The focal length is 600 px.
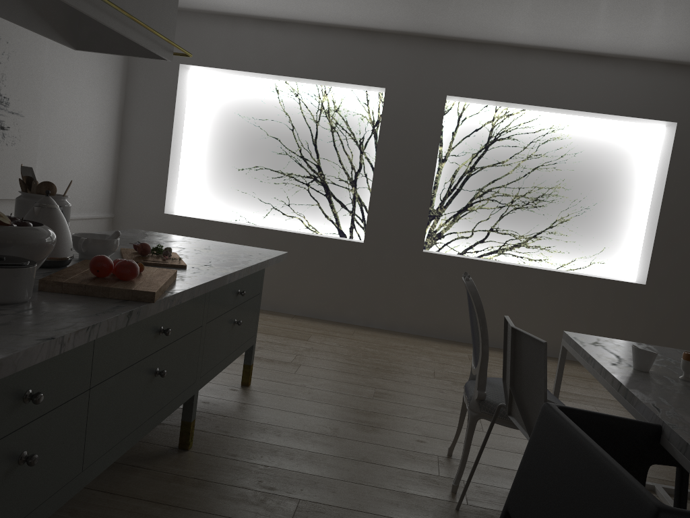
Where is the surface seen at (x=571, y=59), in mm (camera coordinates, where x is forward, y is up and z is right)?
(4605, 1540, 1747)

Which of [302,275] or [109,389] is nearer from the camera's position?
[109,389]

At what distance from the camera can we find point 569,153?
506 cm

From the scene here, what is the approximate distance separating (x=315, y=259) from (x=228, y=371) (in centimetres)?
181

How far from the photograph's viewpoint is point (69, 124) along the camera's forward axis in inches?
172

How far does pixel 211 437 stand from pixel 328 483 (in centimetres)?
56

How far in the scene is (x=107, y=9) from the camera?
5.96 feet

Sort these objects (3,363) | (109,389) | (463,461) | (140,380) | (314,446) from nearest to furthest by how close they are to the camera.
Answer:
(3,363), (109,389), (140,380), (463,461), (314,446)

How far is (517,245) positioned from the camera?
5.19 meters

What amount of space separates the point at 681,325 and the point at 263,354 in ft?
10.8

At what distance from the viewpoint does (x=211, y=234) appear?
16.7ft

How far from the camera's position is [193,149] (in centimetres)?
547

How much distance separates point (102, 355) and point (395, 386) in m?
2.22

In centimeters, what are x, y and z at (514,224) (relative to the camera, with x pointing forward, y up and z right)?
(517, 29, 147)

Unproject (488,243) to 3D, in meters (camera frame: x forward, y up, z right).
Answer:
(5.22, 0.13, 1.26)

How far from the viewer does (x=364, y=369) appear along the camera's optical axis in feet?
12.3

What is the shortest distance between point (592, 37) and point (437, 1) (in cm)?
117

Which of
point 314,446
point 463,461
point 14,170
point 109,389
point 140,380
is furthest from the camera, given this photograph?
point 14,170

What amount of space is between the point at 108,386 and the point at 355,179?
3921 millimetres

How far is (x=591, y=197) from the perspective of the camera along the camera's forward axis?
5.07 m

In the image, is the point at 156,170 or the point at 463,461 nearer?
the point at 463,461

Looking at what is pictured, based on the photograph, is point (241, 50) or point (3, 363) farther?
point (241, 50)

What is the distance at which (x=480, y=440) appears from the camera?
9.36ft
